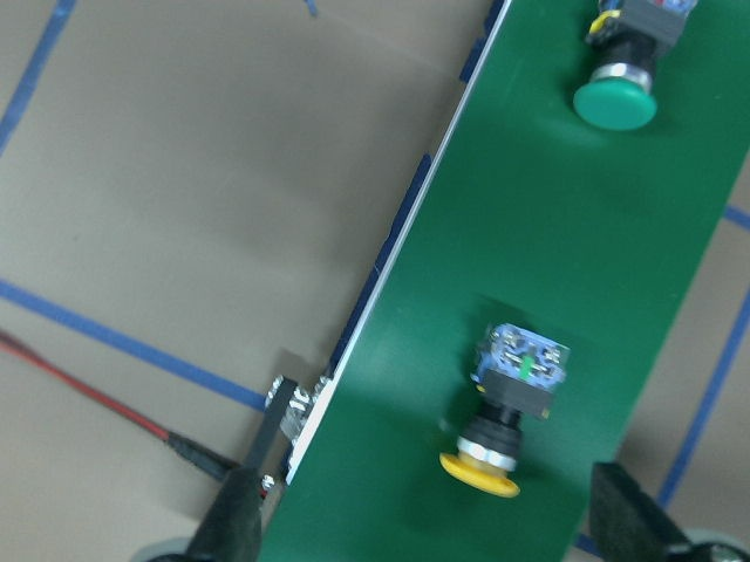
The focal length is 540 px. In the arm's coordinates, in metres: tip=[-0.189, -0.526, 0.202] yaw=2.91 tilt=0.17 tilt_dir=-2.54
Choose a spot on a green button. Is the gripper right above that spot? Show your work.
Green button: at (615, 104)
Spot straight below the gripper: (377, 396)
Gap right in the image: about 0.122 m
Gap up in the image: about 0.146 m
Image right, in the arm's axes = (cos(yaw), sin(yaw)) = (cos(2.91), sin(2.91)) = (-0.973, 0.230)
Image up, in the arm's axes = (-sin(yaw), cos(yaw)) = (-0.230, -0.973)
Move = gap right * image right + gap up * image up = 0.122 * (-0.973, 0.230) + 0.146 * (-0.230, -0.973) = (-0.152, -0.114) m
New position = tip + move = (-0.189, -0.526) + (-0.152, -0.114) = (-0.341, -0.640) m
Distance to move = sqrt((-0.152)^2 + (-0.114)^2) = 0.190 m
Lined up (within 0.02 m)? 0.190 >= 0.02, so no
